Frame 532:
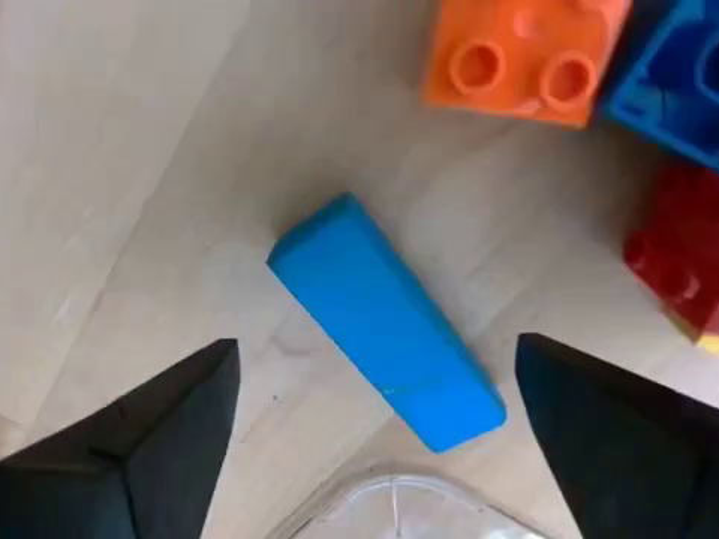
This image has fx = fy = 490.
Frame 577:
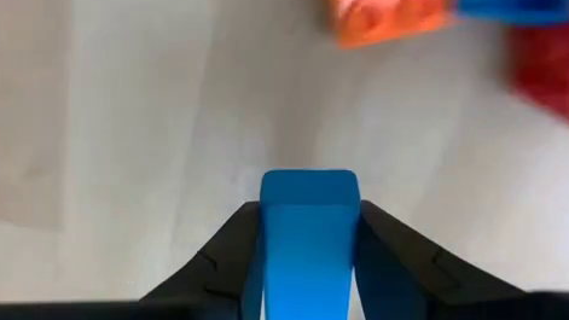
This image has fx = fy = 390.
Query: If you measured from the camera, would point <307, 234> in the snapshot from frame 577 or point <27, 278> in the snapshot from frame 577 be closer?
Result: point <307, 234> in the snapshot from frame 577
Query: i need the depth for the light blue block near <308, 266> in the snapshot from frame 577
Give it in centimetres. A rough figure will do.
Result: 10
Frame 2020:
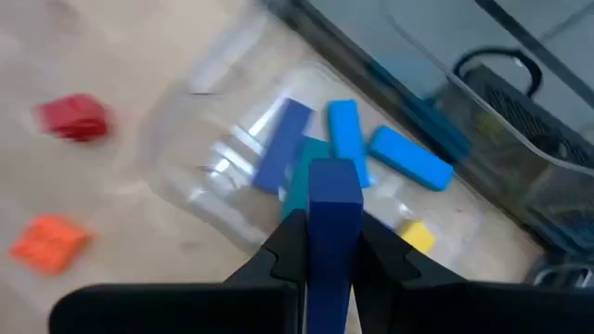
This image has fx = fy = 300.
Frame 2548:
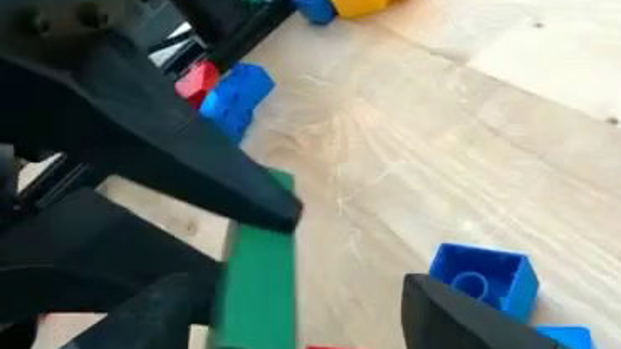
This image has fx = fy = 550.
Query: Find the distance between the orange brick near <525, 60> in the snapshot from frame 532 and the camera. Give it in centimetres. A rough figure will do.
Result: 9
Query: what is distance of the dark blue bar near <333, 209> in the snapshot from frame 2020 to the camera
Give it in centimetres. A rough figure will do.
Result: 8
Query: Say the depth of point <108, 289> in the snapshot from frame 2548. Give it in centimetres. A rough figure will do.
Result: 13
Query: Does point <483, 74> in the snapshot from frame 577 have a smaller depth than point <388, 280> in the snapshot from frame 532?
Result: No.
